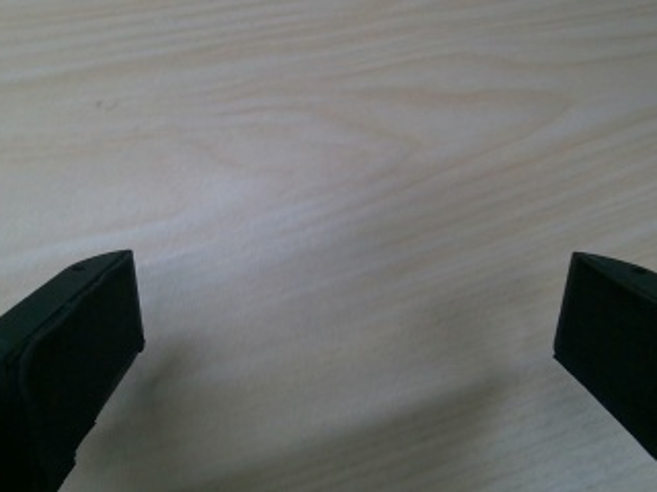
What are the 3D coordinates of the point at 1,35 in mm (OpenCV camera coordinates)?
(-108, -69, 139)

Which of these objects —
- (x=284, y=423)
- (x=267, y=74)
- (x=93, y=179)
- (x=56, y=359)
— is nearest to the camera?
(x=56, y=359)

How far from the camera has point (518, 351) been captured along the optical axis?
0.367 feet

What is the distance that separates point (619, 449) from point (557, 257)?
0.048m

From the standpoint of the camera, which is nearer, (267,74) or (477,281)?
(477,281)

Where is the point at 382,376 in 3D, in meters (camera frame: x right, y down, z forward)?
(0.013, 0.031, 0.106)

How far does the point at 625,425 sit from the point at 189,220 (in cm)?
10.3

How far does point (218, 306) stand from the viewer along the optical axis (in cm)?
10.9

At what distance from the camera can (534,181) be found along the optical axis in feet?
0.439

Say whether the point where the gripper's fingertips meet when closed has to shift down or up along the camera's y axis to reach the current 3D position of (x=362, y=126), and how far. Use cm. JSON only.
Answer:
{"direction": "up", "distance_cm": 4.3}

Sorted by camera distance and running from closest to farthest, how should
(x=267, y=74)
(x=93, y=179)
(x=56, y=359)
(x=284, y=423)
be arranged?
(x=56, y=359)
(x=284, y=423)
(x=93, y=179)
(x=267, y=74)

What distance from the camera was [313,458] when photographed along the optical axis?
0.097 metres

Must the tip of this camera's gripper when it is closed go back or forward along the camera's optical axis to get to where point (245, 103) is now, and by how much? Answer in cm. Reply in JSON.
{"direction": "forward", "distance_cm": 2.3}

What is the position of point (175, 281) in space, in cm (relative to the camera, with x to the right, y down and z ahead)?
(-3.9, 0.9, 11.1)

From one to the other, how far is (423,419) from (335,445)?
0.84 inches

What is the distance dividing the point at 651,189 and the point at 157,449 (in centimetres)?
15.3

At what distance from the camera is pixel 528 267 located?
0.122 metres

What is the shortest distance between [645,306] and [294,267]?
7.3cm

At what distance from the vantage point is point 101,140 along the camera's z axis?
0.126 metres

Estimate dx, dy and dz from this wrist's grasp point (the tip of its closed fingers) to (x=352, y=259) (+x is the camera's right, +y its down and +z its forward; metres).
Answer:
(0.001, -0.003, 0.005)

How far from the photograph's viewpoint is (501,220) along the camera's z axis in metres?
0.127

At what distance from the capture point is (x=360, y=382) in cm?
10.5

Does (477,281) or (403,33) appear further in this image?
(403,33)

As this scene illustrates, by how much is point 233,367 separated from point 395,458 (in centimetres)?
4.2

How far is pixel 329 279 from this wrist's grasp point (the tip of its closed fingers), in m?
0.005

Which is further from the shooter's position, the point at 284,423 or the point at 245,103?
the point at 245,103

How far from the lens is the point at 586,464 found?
0.336 feet
